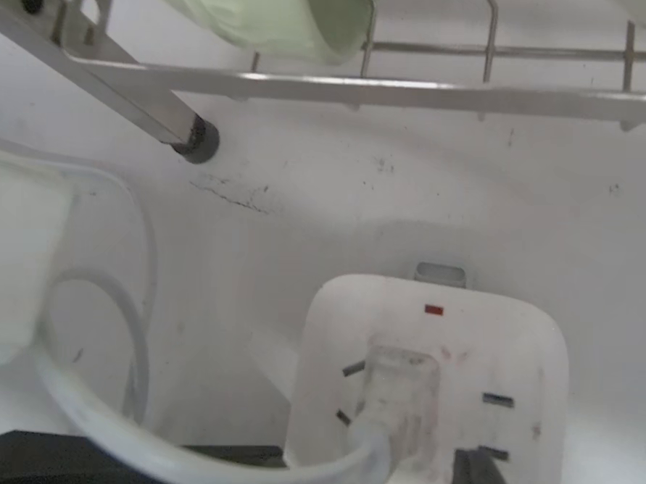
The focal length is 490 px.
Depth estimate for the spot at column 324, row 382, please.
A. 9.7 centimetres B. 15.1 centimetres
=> B
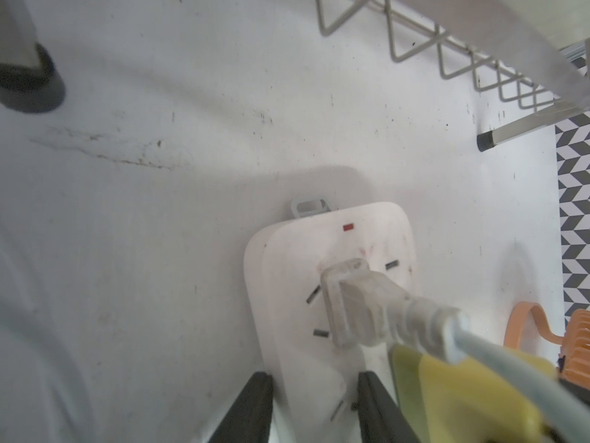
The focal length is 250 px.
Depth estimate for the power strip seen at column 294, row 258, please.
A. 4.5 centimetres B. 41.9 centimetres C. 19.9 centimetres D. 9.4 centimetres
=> D
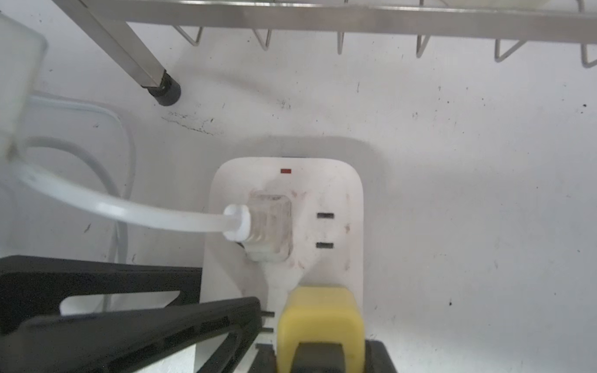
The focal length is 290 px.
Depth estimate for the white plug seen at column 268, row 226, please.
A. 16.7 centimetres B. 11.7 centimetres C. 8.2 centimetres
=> B
